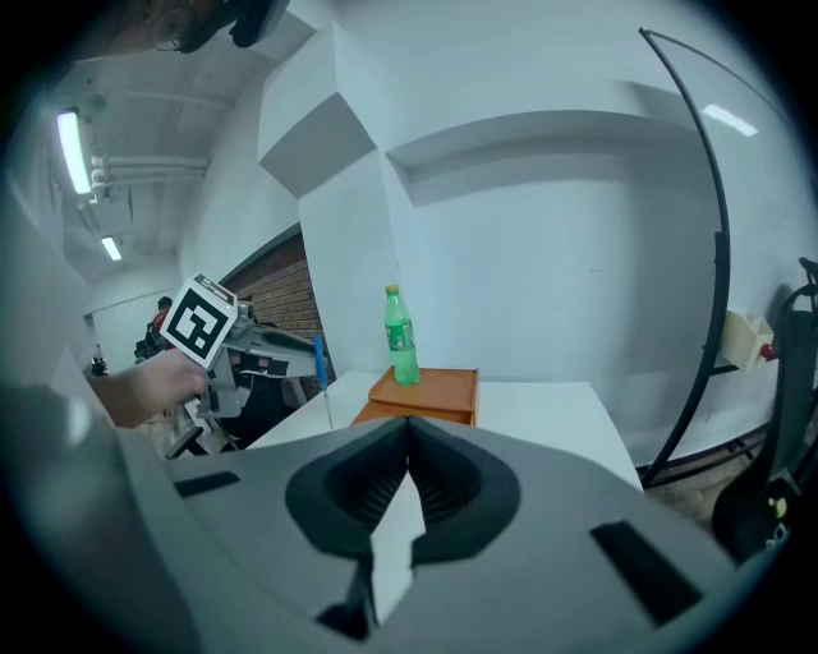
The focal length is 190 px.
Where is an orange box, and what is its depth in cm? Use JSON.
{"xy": [444, 394], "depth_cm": 39.7}
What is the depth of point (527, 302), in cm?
57.9
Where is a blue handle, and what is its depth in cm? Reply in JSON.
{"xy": [320, 367], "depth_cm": 22.7}
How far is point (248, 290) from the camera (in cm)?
132.1
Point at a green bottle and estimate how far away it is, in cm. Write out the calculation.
Position in the image: (399, 321)
Edge pixels: (391, 285), (408, 383)
Apparent span = sqrt((408 - 391)^2 + (383 - 285)^2) = 99 px
Actual span: about 23.3 cm
Distance from the camera = focal length * actual span / apparent span = 190 * 23.3 / 99 = 44.7 cm
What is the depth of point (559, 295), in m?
0.528
